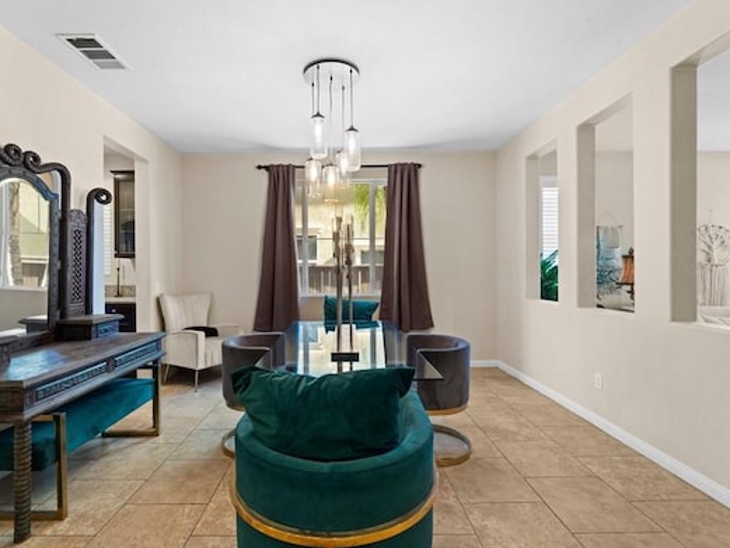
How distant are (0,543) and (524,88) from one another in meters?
4.33

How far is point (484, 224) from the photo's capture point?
17.4 ft

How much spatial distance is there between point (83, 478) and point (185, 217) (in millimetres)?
3349

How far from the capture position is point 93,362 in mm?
2255

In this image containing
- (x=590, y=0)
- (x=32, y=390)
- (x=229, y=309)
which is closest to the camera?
(x=32, y=390)

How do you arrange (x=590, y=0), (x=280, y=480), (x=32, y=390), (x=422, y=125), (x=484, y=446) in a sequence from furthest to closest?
(x=422, y=125) → (x=484, y=446) → (x=590, y=0) → (x=32, y=390) → (x=280, y=480)

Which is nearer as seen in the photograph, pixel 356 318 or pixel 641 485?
pixel 641 485

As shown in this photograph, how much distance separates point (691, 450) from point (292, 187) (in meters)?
4.24

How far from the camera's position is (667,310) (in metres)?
2.65

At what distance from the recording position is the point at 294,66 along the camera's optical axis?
2.95 m

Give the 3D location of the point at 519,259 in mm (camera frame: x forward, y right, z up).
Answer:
(4721, 1677, 154)

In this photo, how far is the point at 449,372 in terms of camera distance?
272cm

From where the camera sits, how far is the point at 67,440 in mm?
2094

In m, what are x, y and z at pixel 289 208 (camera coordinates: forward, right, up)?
(4.98, -0.91, 0.78)

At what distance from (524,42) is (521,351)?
10.1 feet

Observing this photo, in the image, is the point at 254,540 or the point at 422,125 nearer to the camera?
the point at 254,540

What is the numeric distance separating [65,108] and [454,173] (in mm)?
4010

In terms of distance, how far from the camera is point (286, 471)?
134 centimetres

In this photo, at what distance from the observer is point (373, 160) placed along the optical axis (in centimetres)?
521

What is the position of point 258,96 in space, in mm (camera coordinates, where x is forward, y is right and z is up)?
(3447, -883, 1468)

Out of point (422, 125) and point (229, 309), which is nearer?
point (422, 125)

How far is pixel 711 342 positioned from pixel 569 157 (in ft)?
6.24

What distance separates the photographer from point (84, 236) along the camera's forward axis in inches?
120
